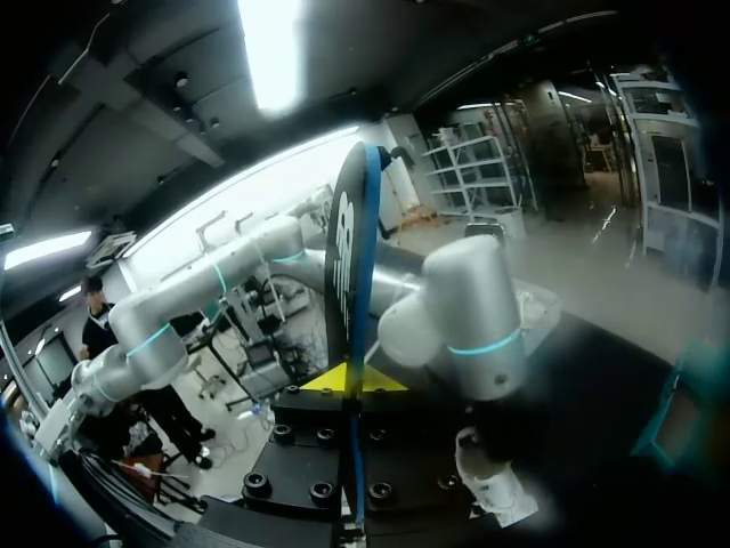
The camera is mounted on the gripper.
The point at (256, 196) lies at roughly 4.25 meters from the camera.
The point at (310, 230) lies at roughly 4.45 meters from the camera.
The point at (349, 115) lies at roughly 4.20 meters from the camera.
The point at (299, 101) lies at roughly 3.44 meters from the camera.
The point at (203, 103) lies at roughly 2.11 meters from the camera.
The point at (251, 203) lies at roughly 4.25 meters from the camera.
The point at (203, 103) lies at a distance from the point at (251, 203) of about 2.33 meters.
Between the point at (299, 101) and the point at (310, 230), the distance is 2.52 meters.
